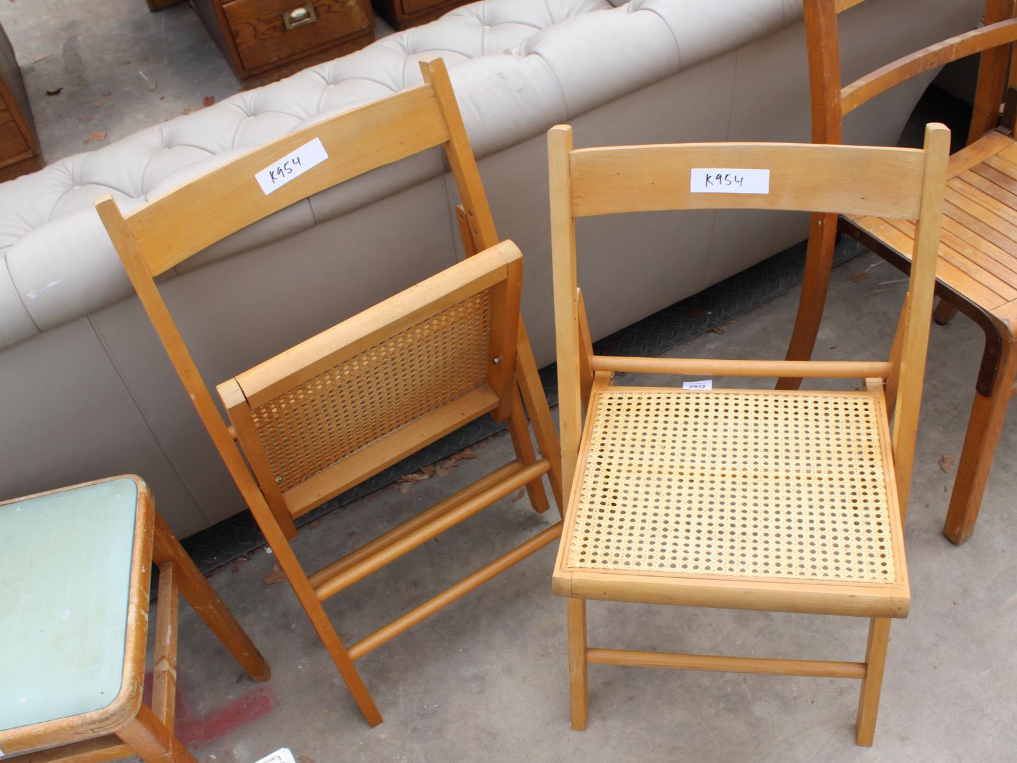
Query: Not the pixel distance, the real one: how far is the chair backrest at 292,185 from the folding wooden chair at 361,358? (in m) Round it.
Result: 0.2 m.
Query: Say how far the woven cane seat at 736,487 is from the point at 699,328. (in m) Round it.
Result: 0.8 m.
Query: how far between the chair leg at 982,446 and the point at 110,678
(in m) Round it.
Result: 1.2 m.
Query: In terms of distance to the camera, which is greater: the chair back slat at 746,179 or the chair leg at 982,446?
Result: The chair leg.
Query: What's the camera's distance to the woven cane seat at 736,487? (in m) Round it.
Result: 1.4 m.
